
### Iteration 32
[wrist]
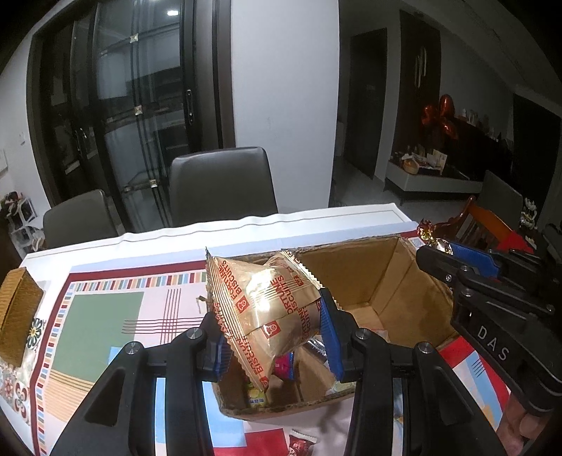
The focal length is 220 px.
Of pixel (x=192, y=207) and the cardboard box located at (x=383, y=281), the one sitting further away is pixel (x=192, y=207).
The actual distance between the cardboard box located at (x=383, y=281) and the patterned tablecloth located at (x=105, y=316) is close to 0.494 m.
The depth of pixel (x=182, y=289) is 0.365 m.
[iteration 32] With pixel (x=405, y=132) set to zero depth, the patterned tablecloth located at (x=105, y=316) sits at -1.613 m.

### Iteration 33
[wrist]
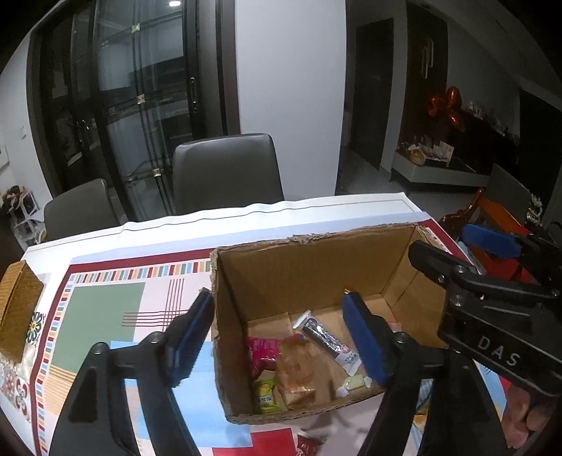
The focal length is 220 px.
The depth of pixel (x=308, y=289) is 0.256 m.
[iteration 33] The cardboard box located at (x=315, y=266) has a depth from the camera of 0.228 m.
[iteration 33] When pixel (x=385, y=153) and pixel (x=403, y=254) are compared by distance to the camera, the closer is pixel (x=403, y=254).
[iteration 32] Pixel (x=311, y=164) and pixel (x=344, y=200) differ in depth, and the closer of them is pixel (x=311, y=164).
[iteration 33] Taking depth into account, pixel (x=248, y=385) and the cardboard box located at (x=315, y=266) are 0.150 m apart.
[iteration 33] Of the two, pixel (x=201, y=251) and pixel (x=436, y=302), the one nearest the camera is pixel (x=436, y=302).
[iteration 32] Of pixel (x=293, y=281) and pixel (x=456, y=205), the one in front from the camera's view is pixel (x=293, y=281).
